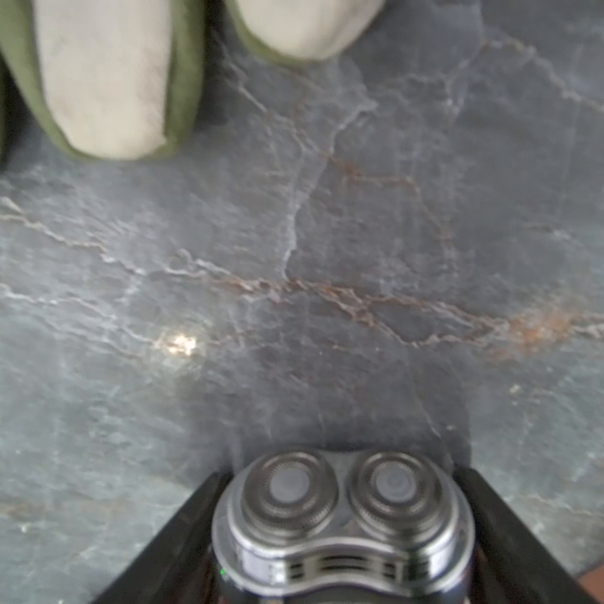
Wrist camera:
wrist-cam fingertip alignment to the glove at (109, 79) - Left: 3.7 cm / up: 9.3 cm.
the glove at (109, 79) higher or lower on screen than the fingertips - Higher.
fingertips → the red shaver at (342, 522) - 2.7 cm.
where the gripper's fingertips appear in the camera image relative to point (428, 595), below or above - Above.
